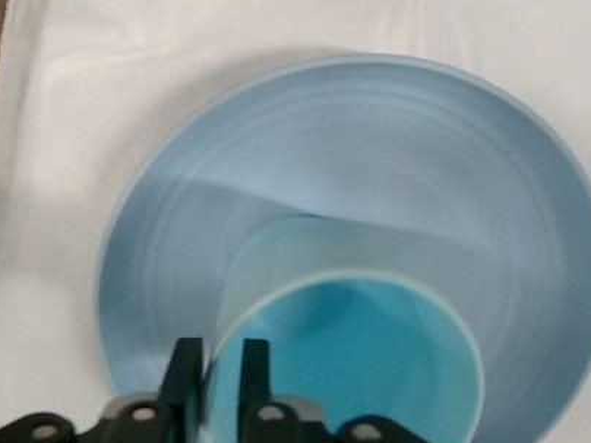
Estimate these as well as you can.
<question>If I'm looking through this camera, how far away is the surface at [237, 186]?</question>
<answer>The distance from the camera to the surface at [237, 186] is 0.220 meters.</answer>
<question>If I'm looking through this camera, how far away is the cup at [362, 373]?</question>
<answer>The distance from the camera to the cup at [362, 373] is 0.207 meters.</answer>
<question>If I'm looking through this camera, how far away is the plate at [400, 152]?</question>
<answer>The distance from the camera to the plate at [400, 152] is 0.224 meters.</answer>
